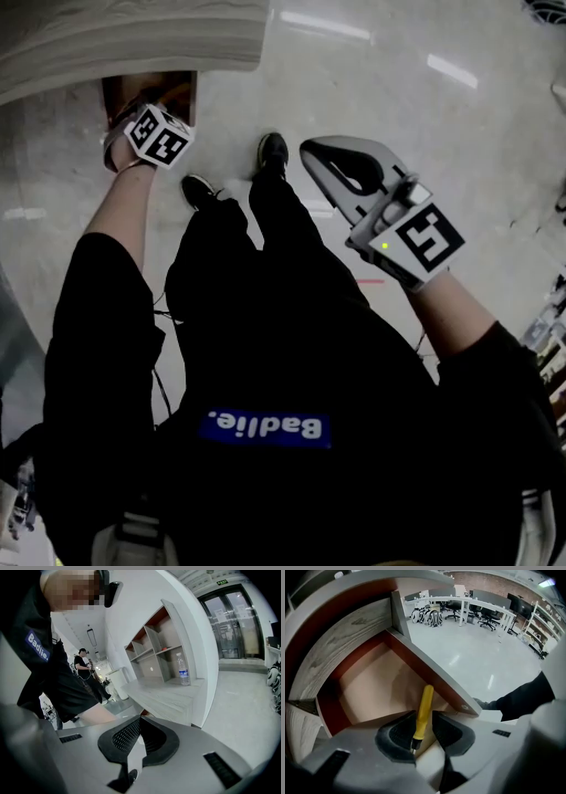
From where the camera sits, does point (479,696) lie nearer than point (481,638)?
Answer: Yes.
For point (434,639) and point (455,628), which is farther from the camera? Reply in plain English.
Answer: Between point (434,639) and point (455,628), the greater distance from the camera belongs to point (455,628).
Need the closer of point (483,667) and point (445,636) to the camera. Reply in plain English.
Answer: In the depth comparison of point (483,667) and point (445,636), the closer one is point (483,667).
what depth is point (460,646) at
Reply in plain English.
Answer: Point (460,646) has a depth from the camera of 1.13 m.
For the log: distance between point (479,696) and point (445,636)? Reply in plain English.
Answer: The distance from point (479,696) to point (445,636) is 1.32 m.
